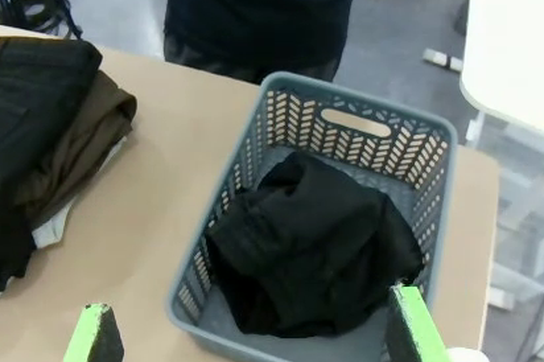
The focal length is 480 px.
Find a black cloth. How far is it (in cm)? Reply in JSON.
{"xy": [308, 249], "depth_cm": 42.3}
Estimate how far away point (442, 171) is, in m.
0.50
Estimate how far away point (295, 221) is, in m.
0.40
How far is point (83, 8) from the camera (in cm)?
207.2
